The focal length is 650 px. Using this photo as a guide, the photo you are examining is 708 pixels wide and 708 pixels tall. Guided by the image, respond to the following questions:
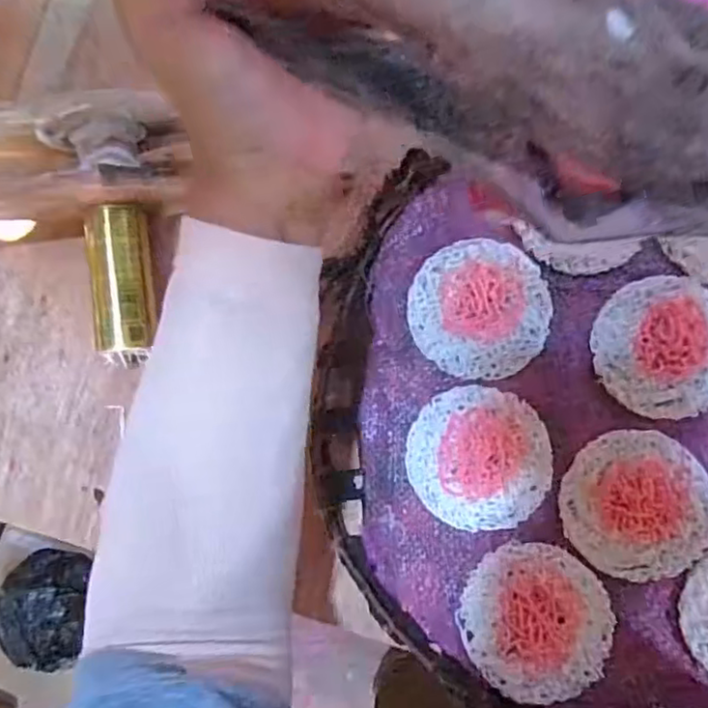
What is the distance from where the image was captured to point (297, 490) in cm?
28.6

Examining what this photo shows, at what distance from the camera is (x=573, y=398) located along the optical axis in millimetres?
381

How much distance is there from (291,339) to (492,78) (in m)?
0.125

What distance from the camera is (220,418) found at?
0.255 meters

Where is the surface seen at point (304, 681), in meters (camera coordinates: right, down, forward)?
(-0.054, 0.361, 0.704)

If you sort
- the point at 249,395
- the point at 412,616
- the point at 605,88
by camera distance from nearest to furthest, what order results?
the point at 605,88, the point at 249,395, the point at 412,616

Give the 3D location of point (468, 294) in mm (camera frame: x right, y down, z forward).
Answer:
(66, -34, 382)

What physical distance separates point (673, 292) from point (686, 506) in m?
0.120

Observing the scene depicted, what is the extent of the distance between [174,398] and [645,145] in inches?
7.24

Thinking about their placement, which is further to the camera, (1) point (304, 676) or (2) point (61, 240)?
(1) point (304, 676)

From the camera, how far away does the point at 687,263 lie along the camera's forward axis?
1.254 feet

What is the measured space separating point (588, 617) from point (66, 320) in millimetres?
350

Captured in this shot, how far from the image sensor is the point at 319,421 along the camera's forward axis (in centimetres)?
37.8

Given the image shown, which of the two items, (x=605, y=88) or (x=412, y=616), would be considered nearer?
(x=605, y=88)

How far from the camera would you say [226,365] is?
25.5 centimetres

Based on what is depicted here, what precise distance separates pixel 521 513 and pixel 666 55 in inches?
9.58

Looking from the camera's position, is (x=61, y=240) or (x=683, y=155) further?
(x=61, y=240)

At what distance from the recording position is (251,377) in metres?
0.261

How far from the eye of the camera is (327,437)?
37.7 cm

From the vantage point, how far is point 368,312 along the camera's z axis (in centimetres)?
38.7

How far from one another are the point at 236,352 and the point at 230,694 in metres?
0.130

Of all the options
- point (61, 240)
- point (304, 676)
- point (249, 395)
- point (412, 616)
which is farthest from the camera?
point (304, 676)

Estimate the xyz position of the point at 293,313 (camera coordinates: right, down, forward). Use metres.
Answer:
(-0.025, -0.017, 0.270)
